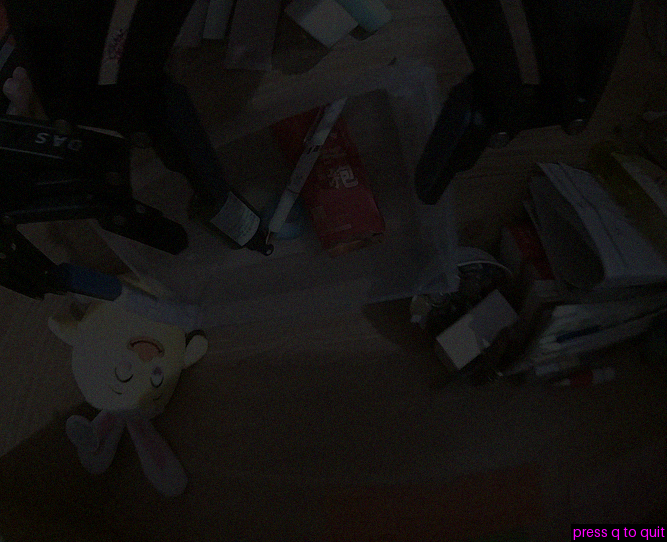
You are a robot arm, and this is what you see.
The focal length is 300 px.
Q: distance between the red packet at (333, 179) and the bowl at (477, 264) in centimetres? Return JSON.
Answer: {"answer_cm": 13.9}
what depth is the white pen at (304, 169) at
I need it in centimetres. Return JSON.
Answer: {"answer_cm": 20.6}
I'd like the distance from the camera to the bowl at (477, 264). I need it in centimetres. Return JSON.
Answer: {"answer_cm": 23.4}
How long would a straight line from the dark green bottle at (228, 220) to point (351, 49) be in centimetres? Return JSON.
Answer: {"answer_cm": 15.6}
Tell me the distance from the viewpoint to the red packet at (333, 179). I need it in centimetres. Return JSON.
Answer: {"answer_cm": 22.2}
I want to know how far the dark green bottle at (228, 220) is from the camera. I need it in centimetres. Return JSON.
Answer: {"answer_cm": 21.7}
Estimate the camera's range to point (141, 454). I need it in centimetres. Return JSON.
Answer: {"answer_cm": 24.9}
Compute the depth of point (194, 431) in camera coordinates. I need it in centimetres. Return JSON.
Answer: {"answer_cm": 30.3}
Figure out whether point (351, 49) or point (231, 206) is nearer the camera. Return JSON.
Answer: {"answer": "point (351, 49)"}
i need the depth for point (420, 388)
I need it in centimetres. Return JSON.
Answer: {"answer_cm": 27.8}
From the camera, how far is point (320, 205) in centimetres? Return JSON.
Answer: {"answer_cm": 23.1}
